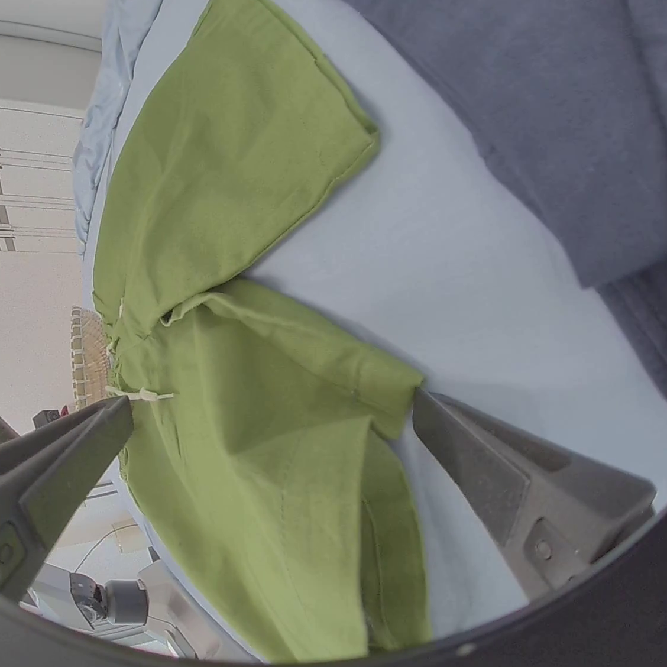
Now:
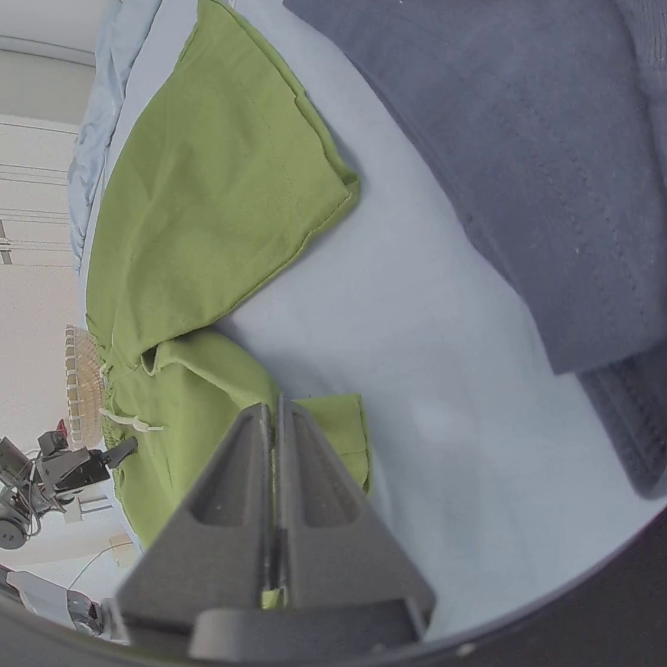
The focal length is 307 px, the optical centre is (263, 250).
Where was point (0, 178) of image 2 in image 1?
[4, 164]
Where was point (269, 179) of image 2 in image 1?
[291, 135]
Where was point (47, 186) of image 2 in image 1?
[51, 172]
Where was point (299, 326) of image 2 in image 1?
[321, 275]
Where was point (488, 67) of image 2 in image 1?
[501, 21]
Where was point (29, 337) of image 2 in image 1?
[33, 323]
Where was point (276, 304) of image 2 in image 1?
[297, 257]
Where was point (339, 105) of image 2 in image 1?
[360, 63]
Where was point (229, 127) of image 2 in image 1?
[248, 91]
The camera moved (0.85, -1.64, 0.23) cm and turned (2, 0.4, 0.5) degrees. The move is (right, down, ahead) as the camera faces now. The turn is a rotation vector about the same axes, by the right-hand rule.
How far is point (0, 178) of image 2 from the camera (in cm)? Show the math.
Same point in image 1: (4, 164)
Lens distortion: too large to triangulate
Estimated depth: about 126.5 cm
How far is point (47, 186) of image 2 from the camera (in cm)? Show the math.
Same point in image 1: (51, 172)
Lens distortion: too large to triangulate
Estimated depth: about 143.7 cm
